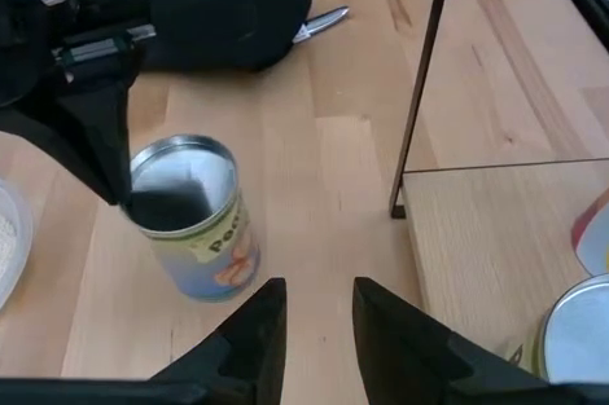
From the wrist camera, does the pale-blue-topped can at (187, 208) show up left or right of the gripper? left
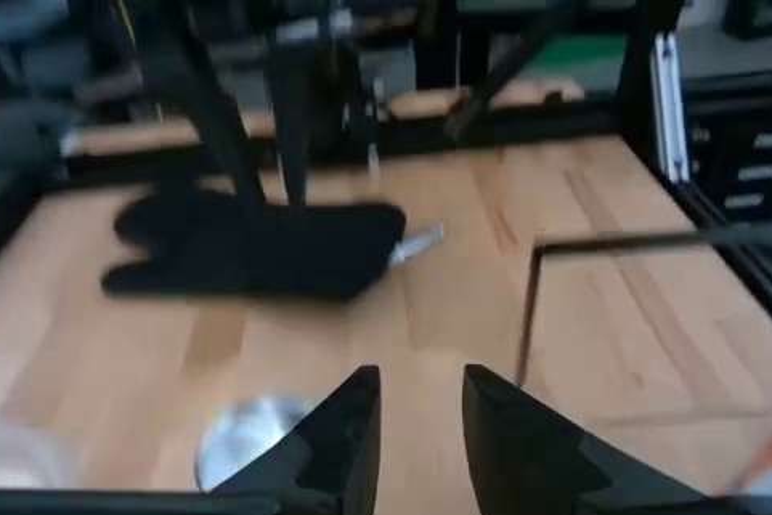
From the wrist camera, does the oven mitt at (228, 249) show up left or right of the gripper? left
